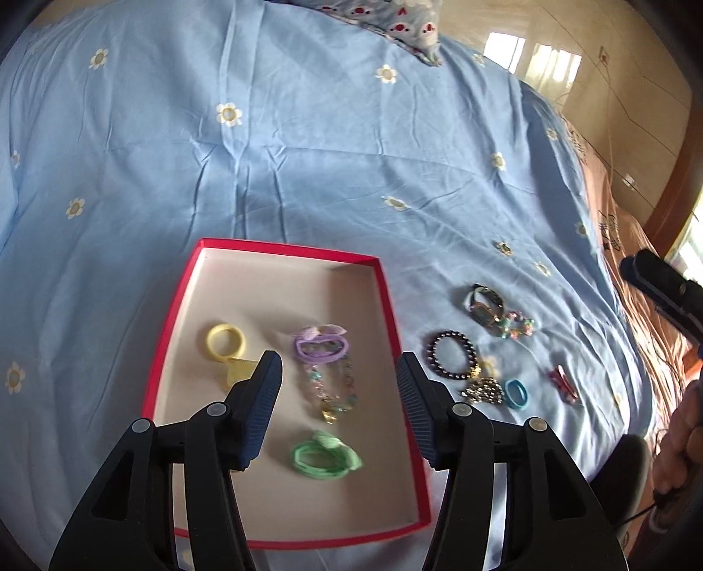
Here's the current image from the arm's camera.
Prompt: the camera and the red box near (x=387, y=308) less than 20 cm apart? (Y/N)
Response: N

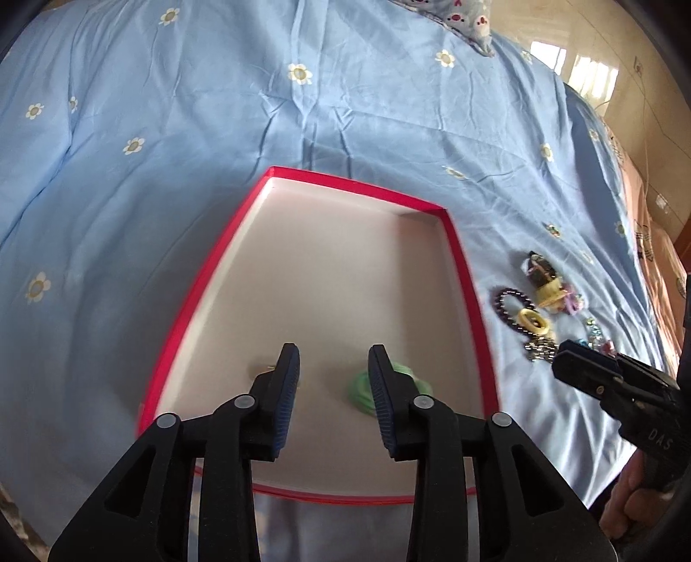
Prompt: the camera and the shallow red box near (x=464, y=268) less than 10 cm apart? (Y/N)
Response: N

